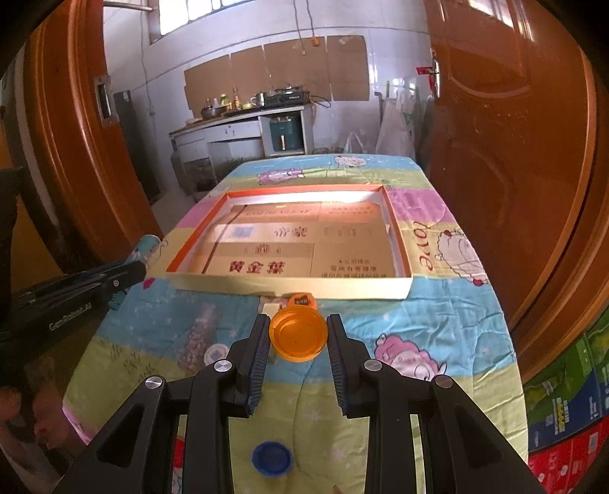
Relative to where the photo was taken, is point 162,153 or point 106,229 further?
point 162,153

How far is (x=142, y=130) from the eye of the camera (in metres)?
2.070

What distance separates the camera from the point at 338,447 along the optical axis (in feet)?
0.449

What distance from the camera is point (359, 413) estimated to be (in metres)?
0.062

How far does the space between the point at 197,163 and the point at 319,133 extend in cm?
114.0

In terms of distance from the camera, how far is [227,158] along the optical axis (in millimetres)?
1979

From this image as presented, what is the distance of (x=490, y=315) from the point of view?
0.199 meters

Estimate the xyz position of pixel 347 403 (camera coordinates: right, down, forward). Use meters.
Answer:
(0.015, 0.044, 0.062)

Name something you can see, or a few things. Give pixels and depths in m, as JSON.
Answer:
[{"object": "shallow cardboard tray", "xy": [289, 283], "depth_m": 0.247}, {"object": "tablecloth", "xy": [438, 312], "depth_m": 0.218}, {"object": "small blue cap", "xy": [271, 459], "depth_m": 0.131}, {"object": "orange cap", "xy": [299, 333], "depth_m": 0.115}]

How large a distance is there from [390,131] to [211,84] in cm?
178.6

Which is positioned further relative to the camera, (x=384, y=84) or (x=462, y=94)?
(x=384, y=84)

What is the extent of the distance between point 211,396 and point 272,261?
255 mm

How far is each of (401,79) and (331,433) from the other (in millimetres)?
2340

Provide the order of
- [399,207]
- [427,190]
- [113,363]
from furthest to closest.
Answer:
1. [427,190]
2. [399,207]
3. [113,363]

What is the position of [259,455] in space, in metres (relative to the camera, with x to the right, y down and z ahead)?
(-0.031, 0.149, 0.131)

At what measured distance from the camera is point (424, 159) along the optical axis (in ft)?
4.450

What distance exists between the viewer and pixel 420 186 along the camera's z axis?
1.465 ft

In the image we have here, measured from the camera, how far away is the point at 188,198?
2242 millimetres
